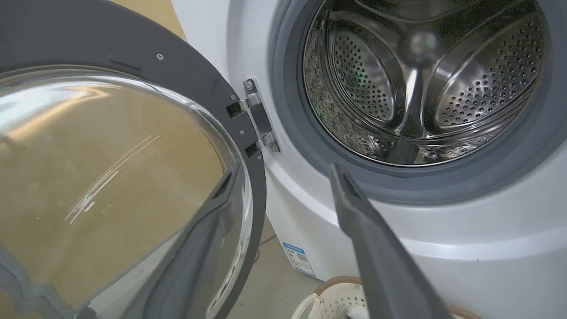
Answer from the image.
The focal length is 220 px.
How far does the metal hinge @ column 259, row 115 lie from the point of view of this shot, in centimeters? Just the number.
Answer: 38.3
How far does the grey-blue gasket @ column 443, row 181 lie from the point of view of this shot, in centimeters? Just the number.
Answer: 28.0
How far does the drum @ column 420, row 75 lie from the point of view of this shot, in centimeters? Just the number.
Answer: 53.7
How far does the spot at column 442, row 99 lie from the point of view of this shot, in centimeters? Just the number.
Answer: 53.5
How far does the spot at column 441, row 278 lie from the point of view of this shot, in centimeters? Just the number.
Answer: 32.0
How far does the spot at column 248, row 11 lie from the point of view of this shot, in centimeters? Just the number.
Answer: 30.3
